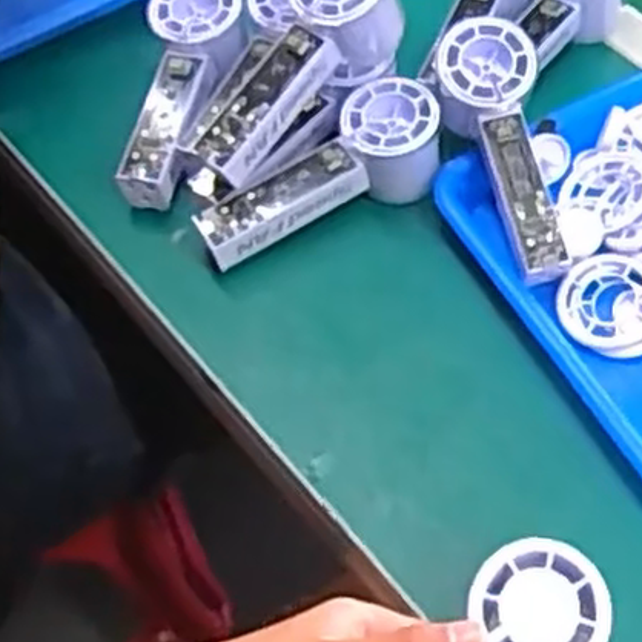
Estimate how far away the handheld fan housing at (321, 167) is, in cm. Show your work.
Endpoints: (197, 232), (439, 120)
True span ≈ 15.4 cm
Span in the image = √((439 - 197)² + (232 - 120)²) = 267 px
Focal length ≈ 1060 px
Depth = focal length × true span / span in the image = 1060 × 15.4 / 267 = 61.1 cm
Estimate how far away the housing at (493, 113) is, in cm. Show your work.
Endpoints: (458, 24), (564, 272)
True span ≈ 15.6 cm
Span in the image = √((564 - 458)² + (272 - 24)²) = 270 px
Depth = focal length × true span / span in the image = 1060 × 15.6 / 270 = 61.2 cm
